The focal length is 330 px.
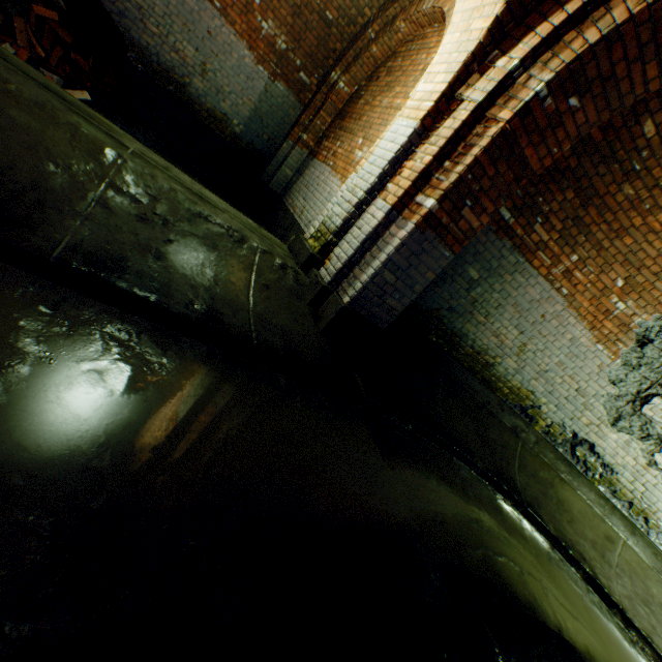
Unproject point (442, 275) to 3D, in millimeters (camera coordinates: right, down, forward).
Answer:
(1485, -739, 4422)

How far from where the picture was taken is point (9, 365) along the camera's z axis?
1.30 m

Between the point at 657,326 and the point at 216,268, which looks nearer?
the point at 216,268

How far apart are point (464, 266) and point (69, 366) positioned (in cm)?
428

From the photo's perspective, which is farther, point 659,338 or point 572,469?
point 572,469

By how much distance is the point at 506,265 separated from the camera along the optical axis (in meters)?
4.50

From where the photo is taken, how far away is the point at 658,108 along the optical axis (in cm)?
332

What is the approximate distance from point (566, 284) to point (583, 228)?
78 centimetres

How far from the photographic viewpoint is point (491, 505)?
360 centimetres

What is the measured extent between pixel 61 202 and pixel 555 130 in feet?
12.8

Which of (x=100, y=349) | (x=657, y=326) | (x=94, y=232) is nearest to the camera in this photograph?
(x=100, y=349)

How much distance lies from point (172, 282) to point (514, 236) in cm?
410

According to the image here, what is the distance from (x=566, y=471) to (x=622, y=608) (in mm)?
1772

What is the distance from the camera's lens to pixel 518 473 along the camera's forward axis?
463 cm

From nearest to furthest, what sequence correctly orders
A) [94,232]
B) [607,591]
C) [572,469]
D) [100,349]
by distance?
[100,349] → [94,232] → [607,591] → [572,469]

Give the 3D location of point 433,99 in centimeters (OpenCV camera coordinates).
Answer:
(99, -223, 319)

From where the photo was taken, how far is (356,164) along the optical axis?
5.20m

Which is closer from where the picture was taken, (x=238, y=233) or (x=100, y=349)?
(x=100, y=349)

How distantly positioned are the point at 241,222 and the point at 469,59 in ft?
8.60

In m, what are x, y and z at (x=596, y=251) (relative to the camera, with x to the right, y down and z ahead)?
(3.56, -1.06, 4.44)

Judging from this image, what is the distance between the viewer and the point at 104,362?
1613mm

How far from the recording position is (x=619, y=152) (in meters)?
3.69

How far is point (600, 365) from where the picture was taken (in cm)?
489
